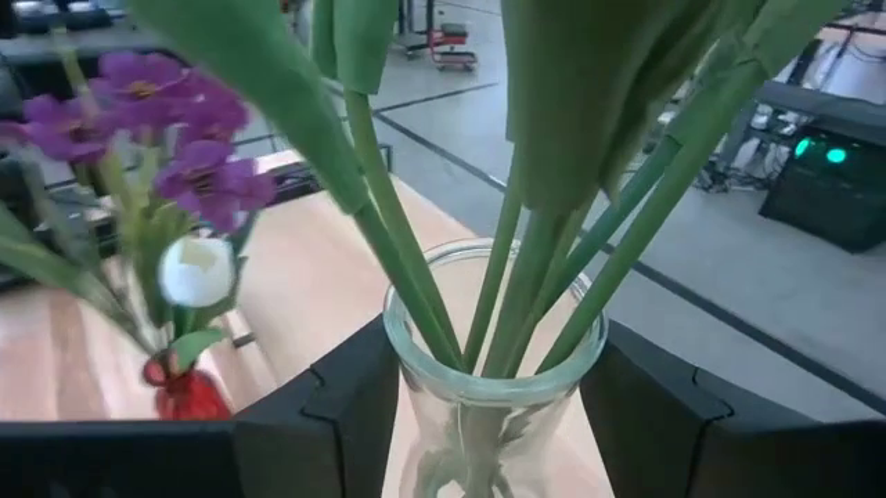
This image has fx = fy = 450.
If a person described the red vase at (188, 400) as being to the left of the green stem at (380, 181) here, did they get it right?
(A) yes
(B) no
(A) yes

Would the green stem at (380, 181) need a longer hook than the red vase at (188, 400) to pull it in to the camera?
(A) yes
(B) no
(B) no

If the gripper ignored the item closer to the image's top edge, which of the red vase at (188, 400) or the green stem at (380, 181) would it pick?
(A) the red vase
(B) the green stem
(A) the red vase

